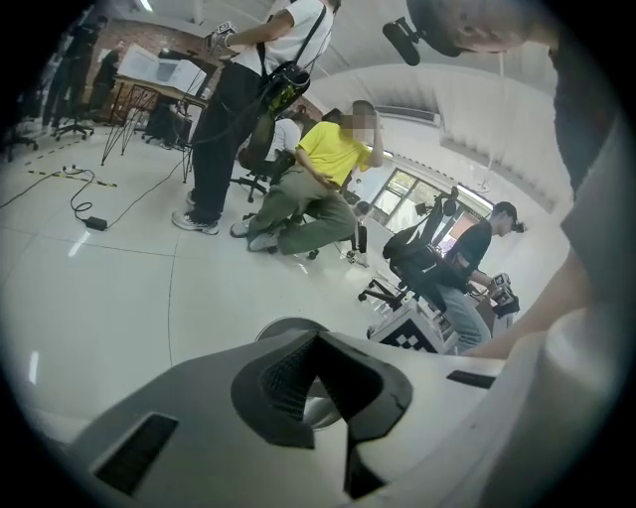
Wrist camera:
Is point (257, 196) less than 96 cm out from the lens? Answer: nope
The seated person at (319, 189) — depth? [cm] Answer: In this image, the depth of the seated person at (319, 189) is roughly 82.6 cm.
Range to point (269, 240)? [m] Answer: Along the camera's viewing axis, point (269, 240) is 0.915 m out.
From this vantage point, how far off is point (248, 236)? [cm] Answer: The range from the camera to point (248, 236) is 96.0 cm.
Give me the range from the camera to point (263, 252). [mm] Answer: Point (263, 252) sits 972 mm from the camera.
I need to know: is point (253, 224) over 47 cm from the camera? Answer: yep
